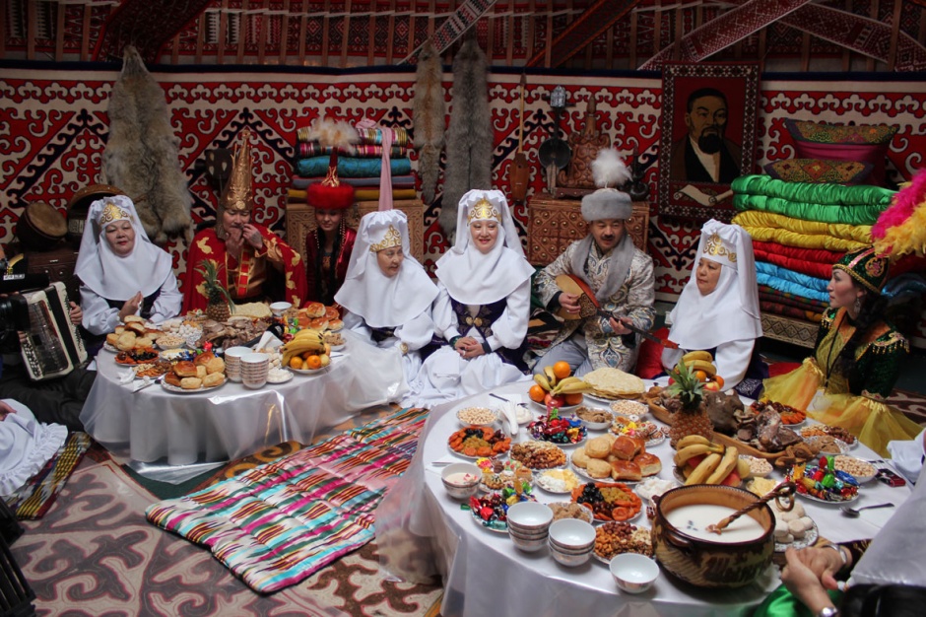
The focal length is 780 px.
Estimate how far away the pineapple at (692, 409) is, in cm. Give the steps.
Edge pixels: (681, 360), (699, 435)
Physical span: about 33.5 cm
Span in pixels = sqrt((699 - 681)^2 + (435 - 360)^2) = 77 px
Distance from the camera = focal length * physical span / span in pixels = 780 * 33.5 / 77 = 339.4 cm
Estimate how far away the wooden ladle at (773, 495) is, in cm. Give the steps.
Edge pixels: (711, 532), (795, 483)
Physical span: about 33.6 cm
Span in pixels = sqrt((795 - 711)^2 + (532 - 483)^2) = 97 px
Distance from the camera = focal length * physical span / span in pixels = 780 * 33.6 / 97 = 270.2 cm
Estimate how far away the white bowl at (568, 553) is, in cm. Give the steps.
Edge pixels: (549, 551), (592, 554)
Physical span: about 14.4 cm
Span in pixels = sqrt((592 - 549)^2 + (554 - 551)^2) = 43 px
Distance from the camera = focal length * physical span / span in pixels = 780 * 14.4 / 43 = 261.2 cm
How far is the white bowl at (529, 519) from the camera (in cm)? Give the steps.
Edge pixels: (506, 517), (552, 517)
Physical span: about 16.7 cm
Span in pixels = 552 - 506 = 46 px
Distance from the camera = focal length * physical span / span in pixels = 780 * 16.7 / 46 = 283.2 cm
